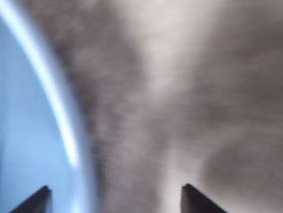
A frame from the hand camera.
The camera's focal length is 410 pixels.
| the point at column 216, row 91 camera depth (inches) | 4.7 |
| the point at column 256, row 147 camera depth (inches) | 4.7 |
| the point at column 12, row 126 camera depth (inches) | 6.1 |
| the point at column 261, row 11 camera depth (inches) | 4.3 |
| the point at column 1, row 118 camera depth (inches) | 6.2 |
